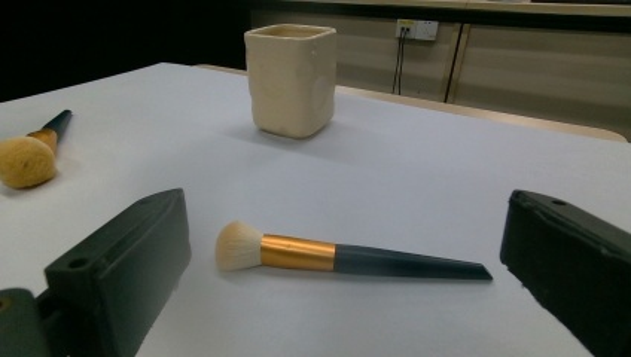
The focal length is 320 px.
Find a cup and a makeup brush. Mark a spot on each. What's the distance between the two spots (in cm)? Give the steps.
Cup: pixel (290, 48), depth ≈ 30.9 cm
Makeup brush: pixel (27, 152), depth ≈ 27.5 cm
Difference across the image ≈ 24.6 cm
Depth difference = 30.9 − 27.5 = 3.4 cm
Total distance = √(difference across the image² + depth difference²) = √(24.6² + 3.4²) = 24.8 cm
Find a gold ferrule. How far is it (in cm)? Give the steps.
Position in the image: (287, 252)
Edges: (260, 249), (334, 257)
Span in pixels = √((334 − 260)² + (257 − 249)²) = 74 px
True span ≈ 4.6 cm
Distance from the camera = focal length × true span / span in pixels = 320 × 4.6 / 74 = 19.9 cm
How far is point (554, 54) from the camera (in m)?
1.215
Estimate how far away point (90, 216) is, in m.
0.252
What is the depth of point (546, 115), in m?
1.322
